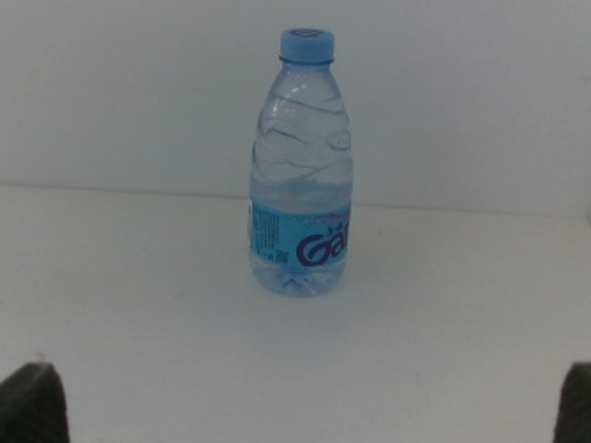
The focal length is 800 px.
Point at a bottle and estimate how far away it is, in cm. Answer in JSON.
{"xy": [306, 166], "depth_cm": 48.2}
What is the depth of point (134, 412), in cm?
40.6
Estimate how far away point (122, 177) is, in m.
0.654
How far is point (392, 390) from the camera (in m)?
0.430
